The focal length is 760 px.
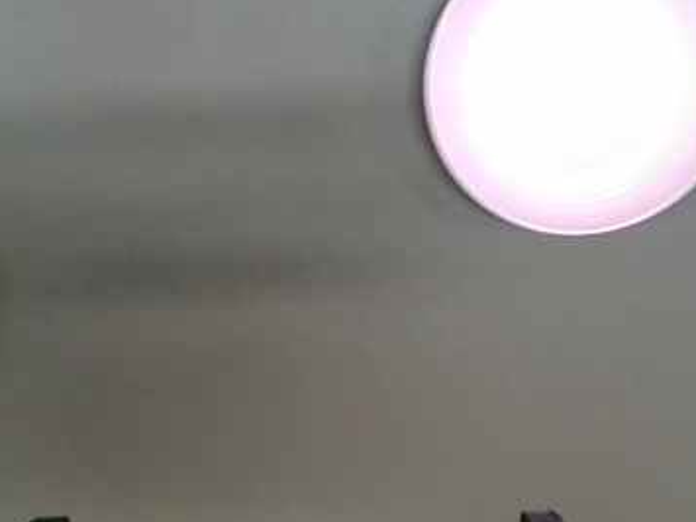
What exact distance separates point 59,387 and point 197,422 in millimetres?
110

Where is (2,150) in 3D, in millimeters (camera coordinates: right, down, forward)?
(-244, -78, 533)

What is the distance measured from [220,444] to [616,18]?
417mm

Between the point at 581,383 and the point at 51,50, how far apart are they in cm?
44.1

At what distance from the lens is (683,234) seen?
0.518 metres

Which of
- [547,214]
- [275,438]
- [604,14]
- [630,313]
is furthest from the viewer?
[275,438]

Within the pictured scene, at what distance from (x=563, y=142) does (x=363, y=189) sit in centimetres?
13.6

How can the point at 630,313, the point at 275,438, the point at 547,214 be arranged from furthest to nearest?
the point at 275,438 → the point at 630,313 → the point at 547,214

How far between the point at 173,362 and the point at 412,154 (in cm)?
23.8

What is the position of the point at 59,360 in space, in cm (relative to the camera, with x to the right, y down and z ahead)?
(-22.1, 7.6, 58.1)

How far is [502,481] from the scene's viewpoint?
58.7cm

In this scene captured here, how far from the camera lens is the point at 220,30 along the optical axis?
1.633 ft

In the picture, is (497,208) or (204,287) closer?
(497,208)

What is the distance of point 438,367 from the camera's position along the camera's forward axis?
56.1 cm

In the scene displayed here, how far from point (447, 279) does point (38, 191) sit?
0.981 ft

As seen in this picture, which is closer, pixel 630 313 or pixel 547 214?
pixel 547 214

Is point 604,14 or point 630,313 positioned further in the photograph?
point 630,313

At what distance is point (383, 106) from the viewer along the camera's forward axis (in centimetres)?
50.6

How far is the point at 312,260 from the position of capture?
0.543 m

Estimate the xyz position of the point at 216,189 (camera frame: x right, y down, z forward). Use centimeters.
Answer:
(-9.2, -5.0, 53.1)

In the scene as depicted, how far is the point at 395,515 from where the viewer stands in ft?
1.979

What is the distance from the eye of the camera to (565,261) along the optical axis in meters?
0.530

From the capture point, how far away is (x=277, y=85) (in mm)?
506
